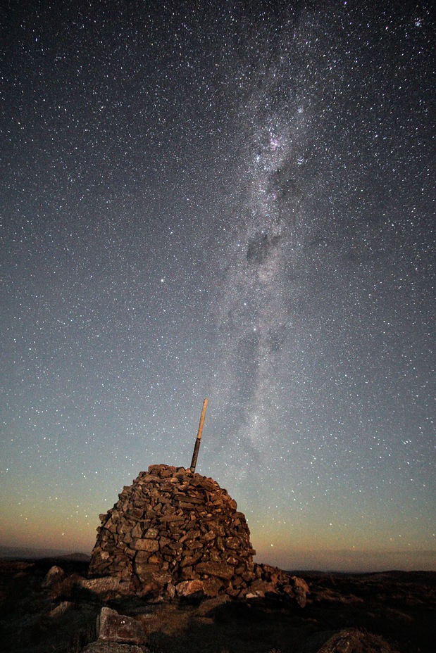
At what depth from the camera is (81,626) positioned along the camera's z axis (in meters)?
10.1

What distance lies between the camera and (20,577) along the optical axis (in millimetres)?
14836

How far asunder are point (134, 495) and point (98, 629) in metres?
8.23

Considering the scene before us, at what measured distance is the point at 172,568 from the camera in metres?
14.2

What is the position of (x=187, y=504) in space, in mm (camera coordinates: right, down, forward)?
(-1398, 8025, 16109)

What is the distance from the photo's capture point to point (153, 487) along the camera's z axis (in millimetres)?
17000

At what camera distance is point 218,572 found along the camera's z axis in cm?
1417

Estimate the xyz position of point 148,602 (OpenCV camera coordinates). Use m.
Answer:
(-2.38, 9.53, 12.31)

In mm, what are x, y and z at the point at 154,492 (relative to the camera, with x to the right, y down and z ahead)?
(-2969, 7768, 16719)

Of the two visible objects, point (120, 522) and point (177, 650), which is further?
point (120, 522)

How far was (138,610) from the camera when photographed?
1138 centimetres

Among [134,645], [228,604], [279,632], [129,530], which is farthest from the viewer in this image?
[129,530]

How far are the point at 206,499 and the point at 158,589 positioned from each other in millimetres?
4122

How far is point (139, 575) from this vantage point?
45.4ft

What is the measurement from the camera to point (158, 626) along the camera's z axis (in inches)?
400

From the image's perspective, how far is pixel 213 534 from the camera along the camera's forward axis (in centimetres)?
1537

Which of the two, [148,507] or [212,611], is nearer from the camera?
[212,611]

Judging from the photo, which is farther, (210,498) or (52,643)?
(210,498)

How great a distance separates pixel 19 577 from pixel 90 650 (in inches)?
388

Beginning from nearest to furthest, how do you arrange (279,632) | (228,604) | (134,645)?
1. (134,645)
2. (279,632)
3. (228,604)

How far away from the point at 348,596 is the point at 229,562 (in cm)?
543

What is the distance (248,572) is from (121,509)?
627 cm

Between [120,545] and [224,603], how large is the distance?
517 centimetres
